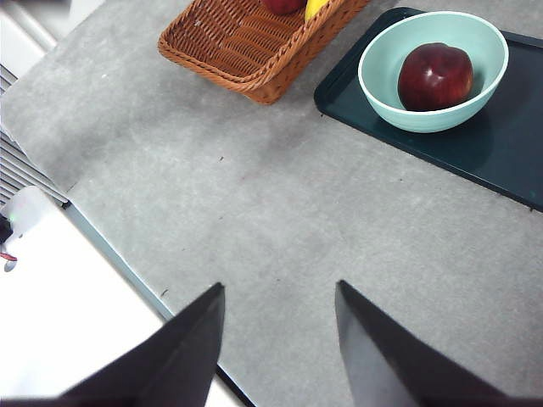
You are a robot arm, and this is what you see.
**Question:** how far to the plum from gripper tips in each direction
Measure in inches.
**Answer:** 5.2 right; 2.1 up; 9.3 forward

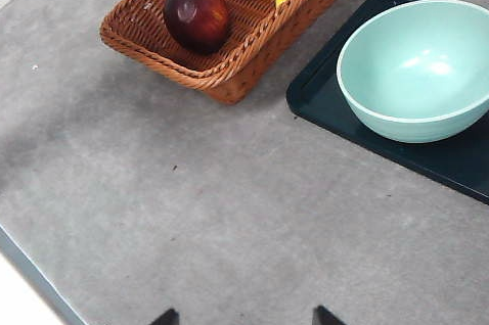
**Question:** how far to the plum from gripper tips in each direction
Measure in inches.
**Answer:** 1.8 left; 3.4 up; 15.2 forward

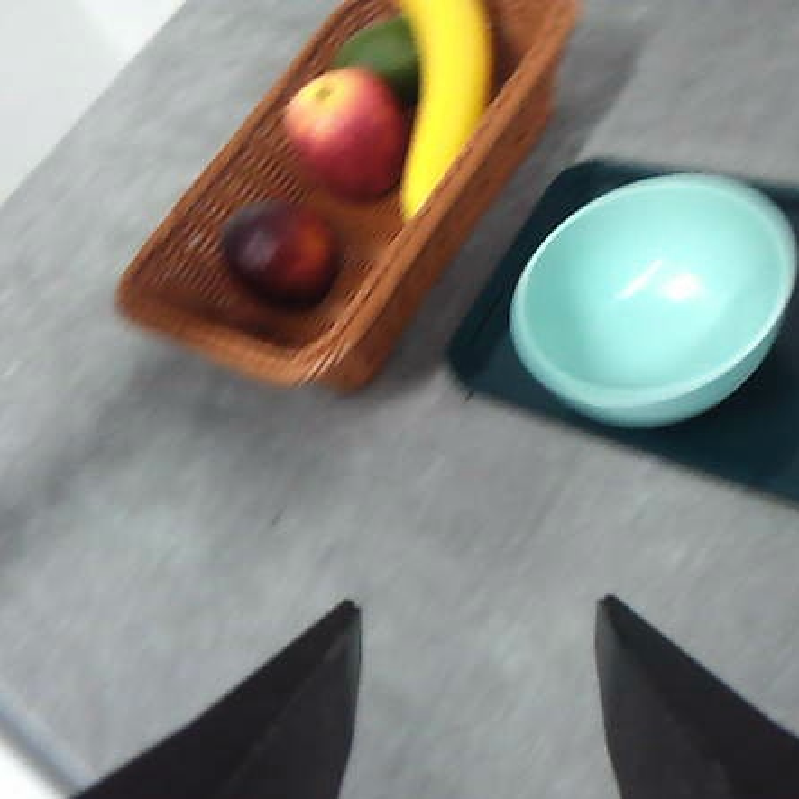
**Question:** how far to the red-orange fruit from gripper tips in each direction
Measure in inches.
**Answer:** 3.0 left; 2.6 up; 16.3 forward

